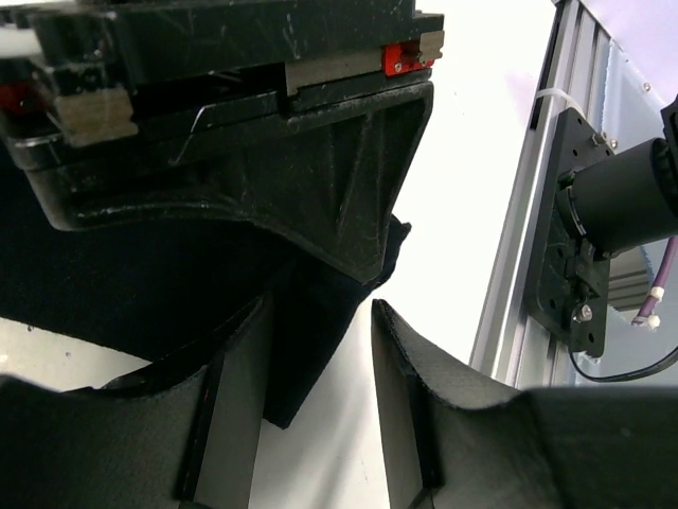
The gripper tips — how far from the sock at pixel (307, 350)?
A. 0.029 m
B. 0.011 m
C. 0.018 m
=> A. 0.029 m
